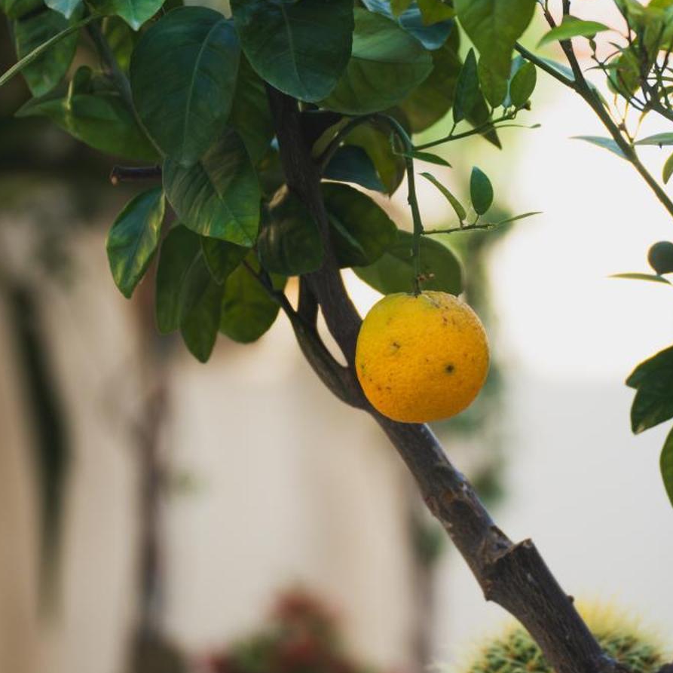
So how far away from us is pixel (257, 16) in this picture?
approximately 1.22 m
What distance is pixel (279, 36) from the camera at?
approximately 1.21 m
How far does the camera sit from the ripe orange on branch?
approximately 1.27 m
